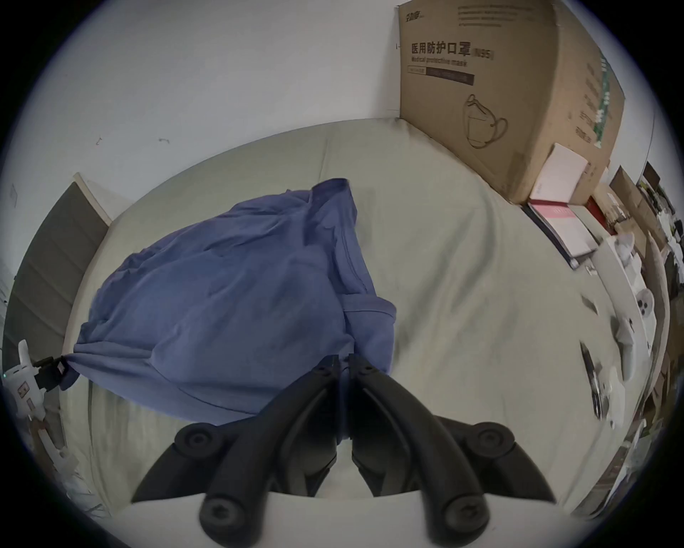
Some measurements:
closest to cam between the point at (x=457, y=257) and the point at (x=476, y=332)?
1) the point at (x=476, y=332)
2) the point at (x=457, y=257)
1

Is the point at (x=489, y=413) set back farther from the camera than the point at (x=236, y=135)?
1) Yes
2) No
2

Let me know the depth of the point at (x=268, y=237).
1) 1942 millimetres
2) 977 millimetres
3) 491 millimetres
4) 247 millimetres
4

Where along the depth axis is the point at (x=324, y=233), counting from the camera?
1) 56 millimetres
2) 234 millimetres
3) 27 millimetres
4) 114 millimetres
2

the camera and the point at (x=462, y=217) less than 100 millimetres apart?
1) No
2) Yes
1

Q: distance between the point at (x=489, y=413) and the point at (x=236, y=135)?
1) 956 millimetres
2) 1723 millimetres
1

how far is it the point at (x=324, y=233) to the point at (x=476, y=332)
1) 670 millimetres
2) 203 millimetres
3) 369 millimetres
2

